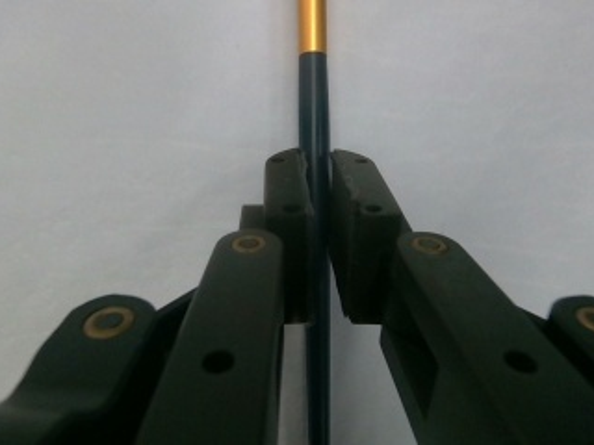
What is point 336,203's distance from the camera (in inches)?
3.64

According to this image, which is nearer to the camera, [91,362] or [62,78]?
[91,362]

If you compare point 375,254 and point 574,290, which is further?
point 574,290

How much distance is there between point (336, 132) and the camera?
11.4cm

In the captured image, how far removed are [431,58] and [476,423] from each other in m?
0.100

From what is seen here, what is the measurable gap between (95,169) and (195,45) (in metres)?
0.044

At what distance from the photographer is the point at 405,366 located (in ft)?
0.246

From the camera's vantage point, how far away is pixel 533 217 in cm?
11.7

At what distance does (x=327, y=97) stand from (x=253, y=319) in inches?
2.92

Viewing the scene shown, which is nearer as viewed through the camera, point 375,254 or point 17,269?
point 375,254

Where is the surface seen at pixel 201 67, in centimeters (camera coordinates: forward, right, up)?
(11.2, -2.7, 4.3)

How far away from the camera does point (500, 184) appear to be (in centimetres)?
11.7

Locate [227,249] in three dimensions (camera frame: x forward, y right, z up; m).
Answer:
(0.076, -0.013, -0.005)

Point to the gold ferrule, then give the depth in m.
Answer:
[312,26], 0.105 m

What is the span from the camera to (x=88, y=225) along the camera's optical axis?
0.108 meters

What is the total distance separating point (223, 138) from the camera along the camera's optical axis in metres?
0.111

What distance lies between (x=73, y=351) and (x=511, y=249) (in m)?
0.111

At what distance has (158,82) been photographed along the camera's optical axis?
11.1 centimetres
